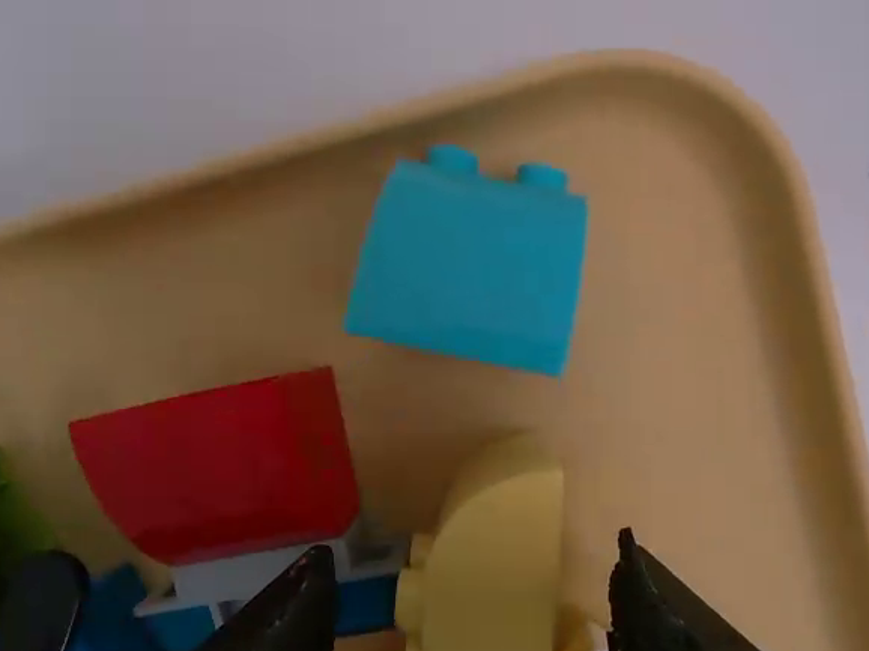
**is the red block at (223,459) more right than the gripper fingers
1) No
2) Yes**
1

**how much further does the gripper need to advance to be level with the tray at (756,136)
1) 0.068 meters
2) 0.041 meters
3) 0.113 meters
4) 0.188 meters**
2

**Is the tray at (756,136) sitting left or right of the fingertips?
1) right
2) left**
1

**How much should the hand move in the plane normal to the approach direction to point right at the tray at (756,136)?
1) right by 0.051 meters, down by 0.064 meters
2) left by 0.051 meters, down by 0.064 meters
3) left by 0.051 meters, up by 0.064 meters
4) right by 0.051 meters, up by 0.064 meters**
4

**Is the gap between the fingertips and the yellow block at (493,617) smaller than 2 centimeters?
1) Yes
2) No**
1

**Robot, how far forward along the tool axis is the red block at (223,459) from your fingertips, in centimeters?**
0.6 centimeters.

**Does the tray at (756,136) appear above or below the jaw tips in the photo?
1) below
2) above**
2

